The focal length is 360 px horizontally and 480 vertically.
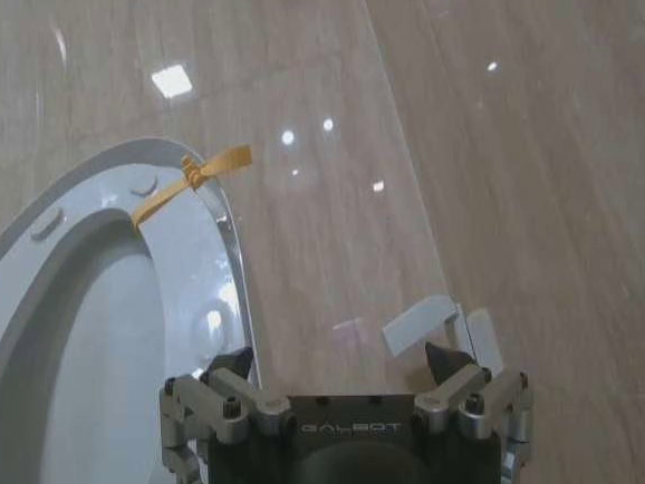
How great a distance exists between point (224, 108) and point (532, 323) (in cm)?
65.0

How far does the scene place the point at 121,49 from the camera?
2.660 feet

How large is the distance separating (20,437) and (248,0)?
0.740 metres

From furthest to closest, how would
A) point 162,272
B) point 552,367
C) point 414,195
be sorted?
point 414,195 → point 162,272 → point 552,367

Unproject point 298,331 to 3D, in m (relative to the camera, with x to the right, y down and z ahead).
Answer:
(-0.040, 0.115, 0.604)

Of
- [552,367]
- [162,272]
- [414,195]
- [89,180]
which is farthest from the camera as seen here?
[414,195]

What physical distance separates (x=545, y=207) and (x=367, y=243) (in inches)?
14.52

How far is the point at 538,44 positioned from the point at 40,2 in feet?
3.447

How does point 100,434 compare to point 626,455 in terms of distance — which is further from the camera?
point 100,434

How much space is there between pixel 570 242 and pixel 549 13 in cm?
12.6

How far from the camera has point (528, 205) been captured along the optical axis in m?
0.313

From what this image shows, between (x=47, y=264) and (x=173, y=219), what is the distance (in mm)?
170

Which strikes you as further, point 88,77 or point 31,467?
point 88,77

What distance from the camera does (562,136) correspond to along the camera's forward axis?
259 millimetres

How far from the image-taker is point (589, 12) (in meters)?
0.224

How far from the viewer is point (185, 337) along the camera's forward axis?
34.1cm

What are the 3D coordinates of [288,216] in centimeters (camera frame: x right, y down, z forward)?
(-6.3, -3.4, 67.5)

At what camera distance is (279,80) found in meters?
0.776

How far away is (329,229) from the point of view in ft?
2.167

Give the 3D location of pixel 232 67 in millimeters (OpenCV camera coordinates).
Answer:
(-197, -287, 794)

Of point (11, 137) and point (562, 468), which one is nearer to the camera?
point (562, 468)

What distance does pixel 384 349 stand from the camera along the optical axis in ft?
1.911

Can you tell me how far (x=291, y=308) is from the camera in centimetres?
61.9
